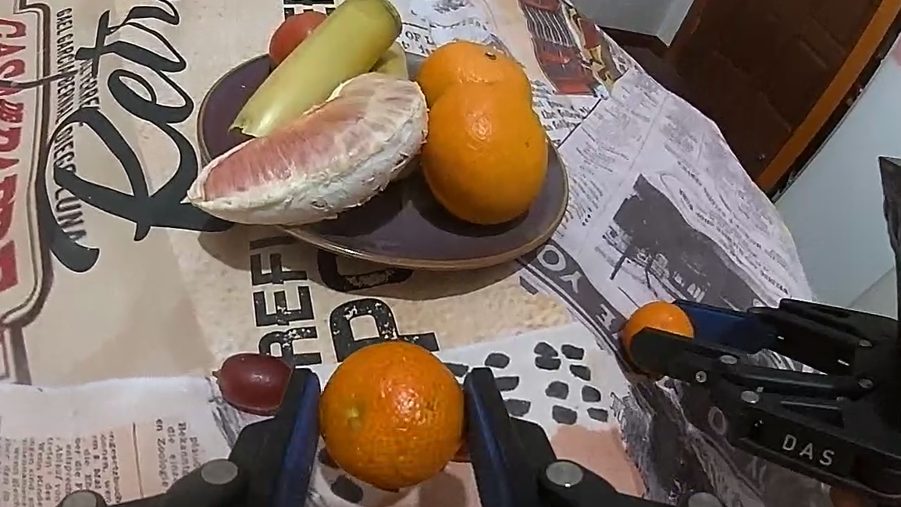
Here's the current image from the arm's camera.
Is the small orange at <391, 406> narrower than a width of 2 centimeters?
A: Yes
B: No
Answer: B
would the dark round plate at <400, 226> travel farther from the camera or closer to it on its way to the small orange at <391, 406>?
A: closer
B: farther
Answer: A
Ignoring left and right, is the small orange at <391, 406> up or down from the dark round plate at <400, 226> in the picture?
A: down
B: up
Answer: A
